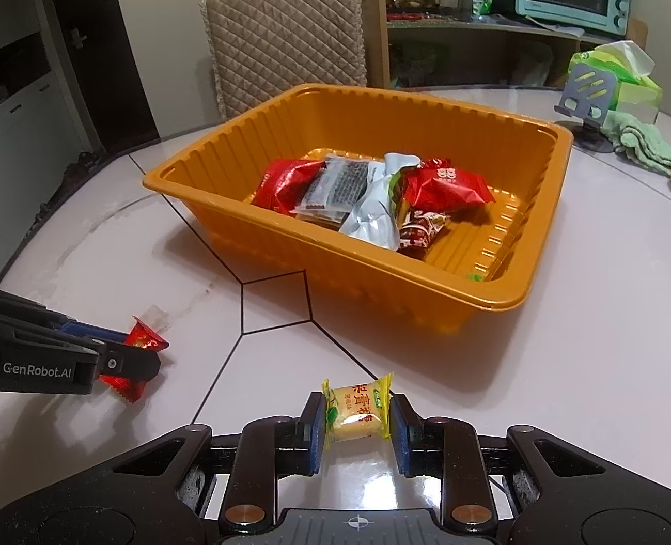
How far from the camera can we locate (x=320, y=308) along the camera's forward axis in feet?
0.800

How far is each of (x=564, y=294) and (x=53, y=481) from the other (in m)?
0.359

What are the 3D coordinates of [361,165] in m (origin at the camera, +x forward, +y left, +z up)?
(0.317, -0.021, 0.090)

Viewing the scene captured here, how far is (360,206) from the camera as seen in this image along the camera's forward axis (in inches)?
10.89

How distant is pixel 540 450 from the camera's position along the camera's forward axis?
7.3 cm

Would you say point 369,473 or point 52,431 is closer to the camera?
point 369,473

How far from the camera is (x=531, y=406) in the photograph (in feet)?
0.577

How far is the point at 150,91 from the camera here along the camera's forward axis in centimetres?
115.8

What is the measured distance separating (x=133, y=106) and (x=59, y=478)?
298.0 centimetres

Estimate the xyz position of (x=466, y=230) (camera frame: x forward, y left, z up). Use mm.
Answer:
(275, -97, 32)

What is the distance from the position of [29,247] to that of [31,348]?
0.388 meters

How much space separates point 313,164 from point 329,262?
0.112 m

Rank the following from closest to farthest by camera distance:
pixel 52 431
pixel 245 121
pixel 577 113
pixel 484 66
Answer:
pixel 52 431
pixel 245 121
pixel 577 113
pixel 484 66

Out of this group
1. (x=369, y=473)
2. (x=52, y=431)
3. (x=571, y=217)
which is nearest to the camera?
(x=369, y=473)

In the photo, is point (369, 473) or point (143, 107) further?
point (143, 107)

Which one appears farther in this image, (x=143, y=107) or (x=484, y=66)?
(x=143, y=107)

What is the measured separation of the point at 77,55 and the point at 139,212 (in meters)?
2.948

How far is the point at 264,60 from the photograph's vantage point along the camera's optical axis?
3.138 ft

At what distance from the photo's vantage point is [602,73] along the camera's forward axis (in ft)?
1.074

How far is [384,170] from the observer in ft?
1.000

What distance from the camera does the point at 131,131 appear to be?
258.0cm

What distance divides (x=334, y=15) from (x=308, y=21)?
7.3 centimetres

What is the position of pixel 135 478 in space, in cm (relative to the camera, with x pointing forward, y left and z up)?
(5.9, 3.9, -3.8)
